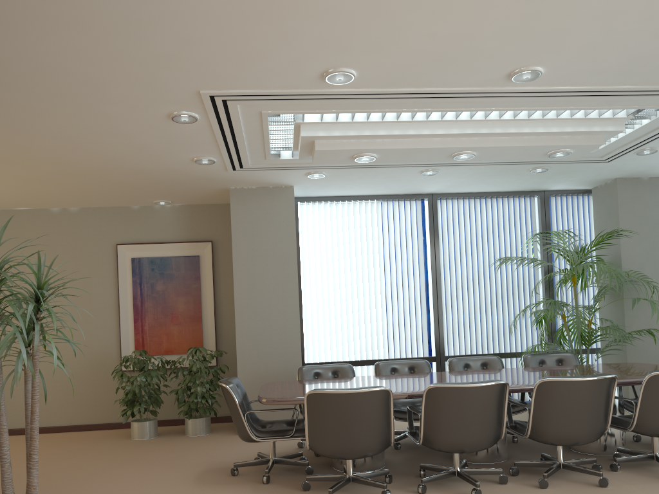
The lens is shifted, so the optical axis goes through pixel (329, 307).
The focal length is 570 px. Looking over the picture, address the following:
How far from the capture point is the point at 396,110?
4.62 m

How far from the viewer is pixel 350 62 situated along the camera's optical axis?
12.2 ft

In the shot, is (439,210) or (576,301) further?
(439,210)

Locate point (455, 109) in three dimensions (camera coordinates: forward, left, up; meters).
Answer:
(4.66, -1.04, 1.62)

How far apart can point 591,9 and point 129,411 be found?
6.08 metres

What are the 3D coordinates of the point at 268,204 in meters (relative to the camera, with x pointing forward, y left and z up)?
(7.04, 0.75, 1.28)

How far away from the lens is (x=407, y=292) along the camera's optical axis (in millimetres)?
7940

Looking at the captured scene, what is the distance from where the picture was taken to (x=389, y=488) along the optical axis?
4491 mm

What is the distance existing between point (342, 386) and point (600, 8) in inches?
132

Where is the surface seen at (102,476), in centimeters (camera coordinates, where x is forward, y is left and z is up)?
(524, 210, -157)

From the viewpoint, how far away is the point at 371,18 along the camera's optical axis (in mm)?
3202

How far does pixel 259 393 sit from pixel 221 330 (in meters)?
3.15

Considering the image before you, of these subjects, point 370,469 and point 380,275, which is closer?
point 370,469

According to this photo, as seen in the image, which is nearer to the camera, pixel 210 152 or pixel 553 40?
pixel 553 40

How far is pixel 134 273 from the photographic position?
305 inches

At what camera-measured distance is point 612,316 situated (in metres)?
7.67

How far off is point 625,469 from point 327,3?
421 cm

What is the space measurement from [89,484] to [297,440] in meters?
2.26

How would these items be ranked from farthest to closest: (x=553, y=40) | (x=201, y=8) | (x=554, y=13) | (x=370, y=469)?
1. (x=370, y=469)
2. (x=553, y=40)
3. (x=554, y=13)
4. (x=201, y=8)

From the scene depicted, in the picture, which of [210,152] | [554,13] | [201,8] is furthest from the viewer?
[210,152]

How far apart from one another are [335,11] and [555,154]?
3.11 metres

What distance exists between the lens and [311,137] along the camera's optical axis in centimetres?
491

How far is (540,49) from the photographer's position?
3.68 m
